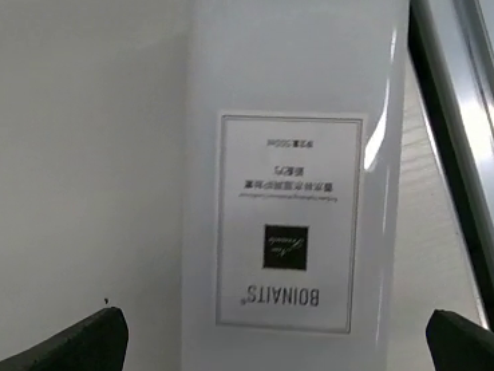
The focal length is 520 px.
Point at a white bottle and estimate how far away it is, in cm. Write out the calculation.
Location: (296, 67)
Endpoints: (184, 201), (396, 212)
Span in the image = sqrt((396 - 184)**2 + (212 - 201)**2) = 212 px
Actual span ~ 7.0 cm
Distance = focal length * actual span / span in the image = 520 * 7.0 / 212 = 17.2 cm
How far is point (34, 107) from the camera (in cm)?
22.1
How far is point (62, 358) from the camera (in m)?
0.108
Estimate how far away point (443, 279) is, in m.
0.213
